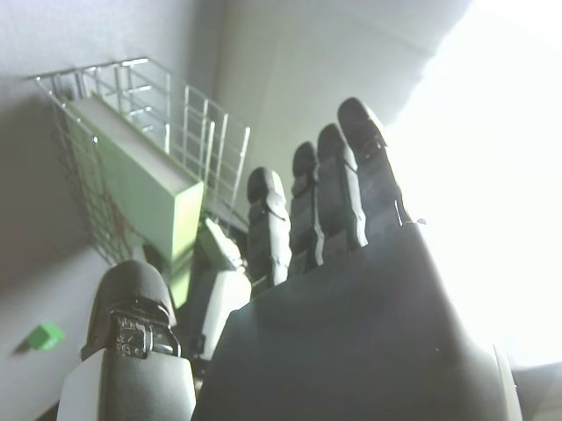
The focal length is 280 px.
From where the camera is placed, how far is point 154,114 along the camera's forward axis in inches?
14.37

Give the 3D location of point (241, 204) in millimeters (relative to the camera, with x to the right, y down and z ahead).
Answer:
(-114, -28, 585)

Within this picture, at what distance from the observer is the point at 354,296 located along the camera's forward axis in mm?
70

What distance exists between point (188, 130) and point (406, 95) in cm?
32.2

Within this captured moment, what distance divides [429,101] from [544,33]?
12.5 centimetres

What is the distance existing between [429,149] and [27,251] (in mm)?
534

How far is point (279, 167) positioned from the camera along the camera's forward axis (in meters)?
0.51

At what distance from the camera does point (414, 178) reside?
1.428ft

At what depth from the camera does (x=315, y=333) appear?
0.07m

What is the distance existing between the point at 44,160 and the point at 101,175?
0.251ft

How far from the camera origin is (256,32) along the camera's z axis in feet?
1.30

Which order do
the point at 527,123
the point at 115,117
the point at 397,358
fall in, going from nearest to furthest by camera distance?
1. the point at 397,358
2. the point at 115,117
3. the point at 527,123

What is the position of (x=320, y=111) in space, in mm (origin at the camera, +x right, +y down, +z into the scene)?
(35, -159, 427)

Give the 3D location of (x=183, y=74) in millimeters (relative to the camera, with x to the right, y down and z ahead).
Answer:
(-151, -190, 377)

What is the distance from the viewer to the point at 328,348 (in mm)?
68

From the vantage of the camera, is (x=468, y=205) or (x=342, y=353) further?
(x=468, y=205)

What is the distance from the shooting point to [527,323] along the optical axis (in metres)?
0.56

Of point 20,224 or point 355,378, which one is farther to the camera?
point 20,224

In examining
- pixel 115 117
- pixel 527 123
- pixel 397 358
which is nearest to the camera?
pixel 397 358

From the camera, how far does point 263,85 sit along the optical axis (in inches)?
17.11

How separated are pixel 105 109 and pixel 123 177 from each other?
0.07 metres

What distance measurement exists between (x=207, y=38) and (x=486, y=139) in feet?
1.28
